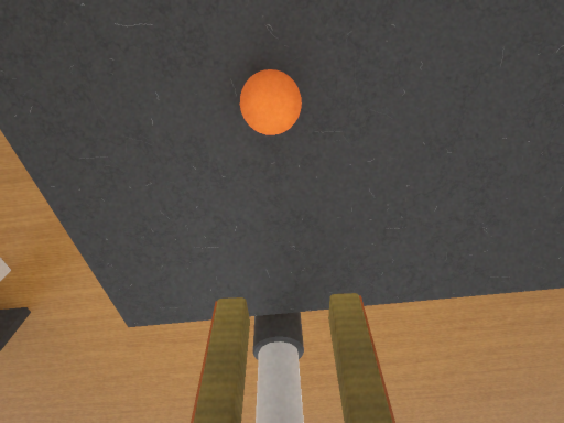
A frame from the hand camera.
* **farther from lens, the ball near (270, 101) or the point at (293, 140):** The point at (293, 140)
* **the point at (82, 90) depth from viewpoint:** 29.4 cm
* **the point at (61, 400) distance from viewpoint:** 206.9 cm
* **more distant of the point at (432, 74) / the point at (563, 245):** The point at (563, 245)
